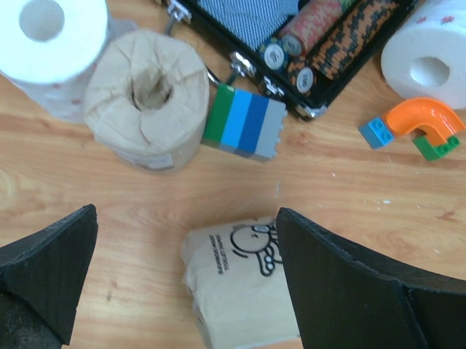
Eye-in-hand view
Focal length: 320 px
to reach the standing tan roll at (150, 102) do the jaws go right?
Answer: No
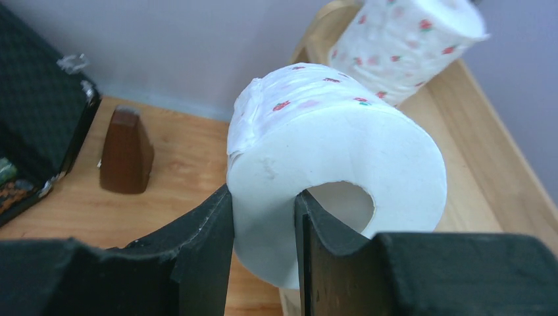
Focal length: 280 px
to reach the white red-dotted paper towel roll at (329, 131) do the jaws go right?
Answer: Yes
